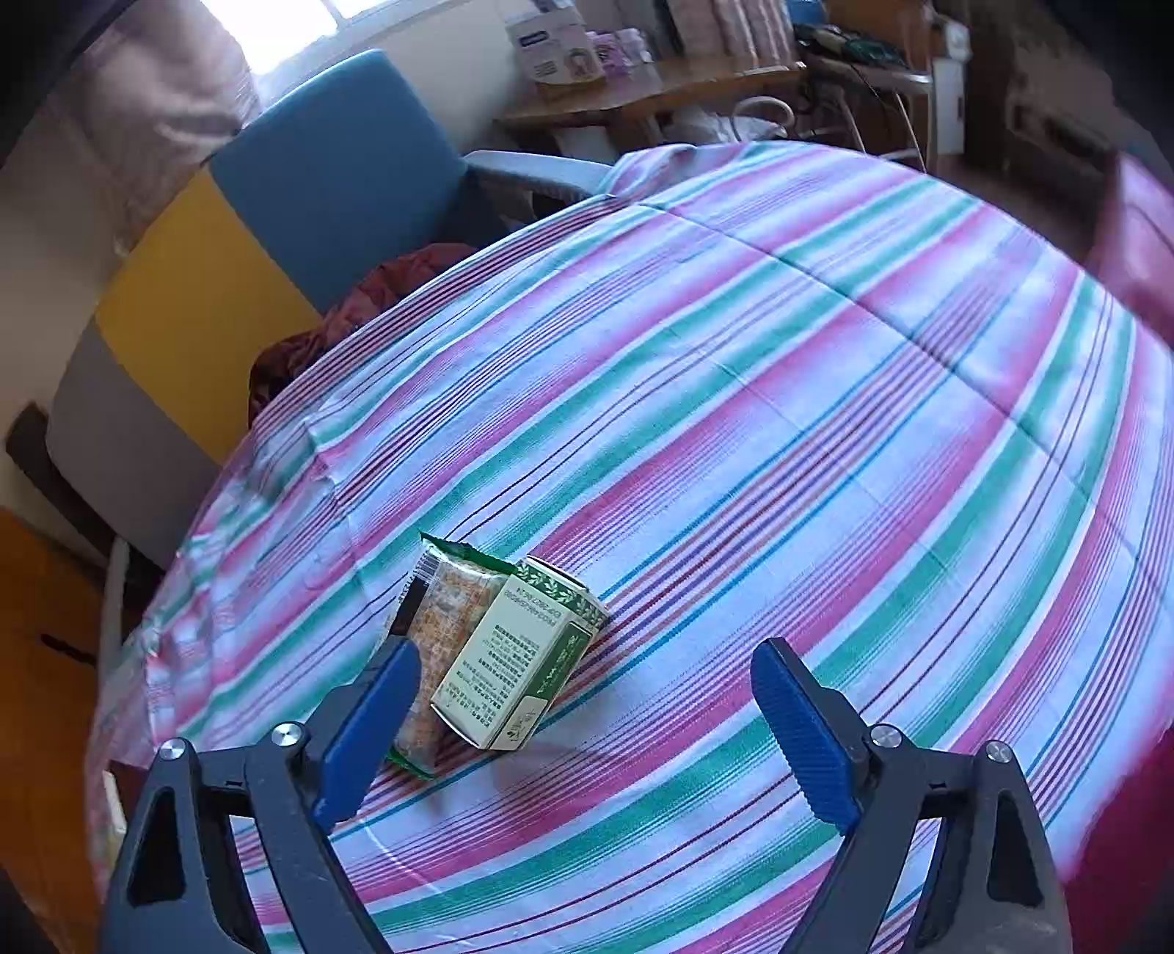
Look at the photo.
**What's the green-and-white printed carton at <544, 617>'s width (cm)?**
4.0

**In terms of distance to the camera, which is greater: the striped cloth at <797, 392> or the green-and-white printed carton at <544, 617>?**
striped cloth

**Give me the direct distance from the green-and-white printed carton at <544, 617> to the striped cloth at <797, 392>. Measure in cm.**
15.5

